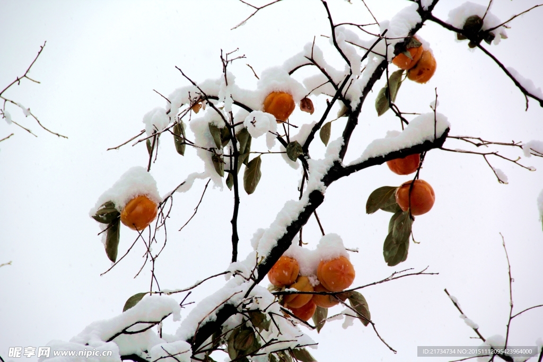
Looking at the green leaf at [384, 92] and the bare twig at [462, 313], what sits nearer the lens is the bare twig.
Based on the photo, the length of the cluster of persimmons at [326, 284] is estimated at thirteen centimetres.
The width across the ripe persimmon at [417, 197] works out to six centimetres.
